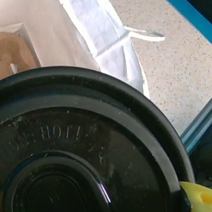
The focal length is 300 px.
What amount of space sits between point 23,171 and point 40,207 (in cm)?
1.2

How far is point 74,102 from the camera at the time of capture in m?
0.086

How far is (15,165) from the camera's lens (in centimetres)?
8.5

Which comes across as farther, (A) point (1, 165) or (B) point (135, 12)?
(B) point (135, 12)

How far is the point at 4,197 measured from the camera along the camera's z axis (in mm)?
83

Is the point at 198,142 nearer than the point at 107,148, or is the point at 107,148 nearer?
the point at 107,148

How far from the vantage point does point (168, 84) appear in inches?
25.20

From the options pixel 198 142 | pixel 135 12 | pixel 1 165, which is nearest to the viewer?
pixel 1 165

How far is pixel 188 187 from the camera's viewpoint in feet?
0.300

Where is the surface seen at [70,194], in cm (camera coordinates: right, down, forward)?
(-1.0, 2.6, 8.9)

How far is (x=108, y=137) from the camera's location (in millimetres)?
91

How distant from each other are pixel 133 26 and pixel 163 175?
1.990 ft

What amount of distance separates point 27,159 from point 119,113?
0.030 m

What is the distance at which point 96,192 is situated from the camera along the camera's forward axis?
0.288ft

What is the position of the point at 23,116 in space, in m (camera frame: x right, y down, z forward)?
(-0.024, 0.003, 0.085)

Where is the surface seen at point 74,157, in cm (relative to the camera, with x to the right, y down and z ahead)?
(-1.0, 1.5, 8.9)

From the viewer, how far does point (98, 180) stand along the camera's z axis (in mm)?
90

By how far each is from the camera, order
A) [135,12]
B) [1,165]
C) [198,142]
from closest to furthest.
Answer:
[1,165] < [198,142] < [135,12]

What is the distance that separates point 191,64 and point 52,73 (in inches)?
24.79

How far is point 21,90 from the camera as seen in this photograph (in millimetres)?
92

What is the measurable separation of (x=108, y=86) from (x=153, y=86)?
535 mm
